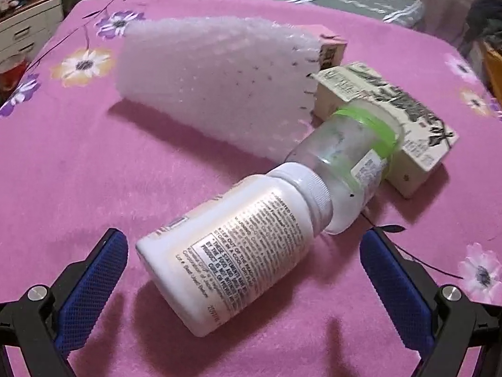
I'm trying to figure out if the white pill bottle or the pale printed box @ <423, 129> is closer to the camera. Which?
The white pill bottle is closer.

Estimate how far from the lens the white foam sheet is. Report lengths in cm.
It's about 17cm away.

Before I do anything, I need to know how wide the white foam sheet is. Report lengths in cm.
roughly 8cm

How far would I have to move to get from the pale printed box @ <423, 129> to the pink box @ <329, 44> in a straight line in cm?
My estimate is 10cm.

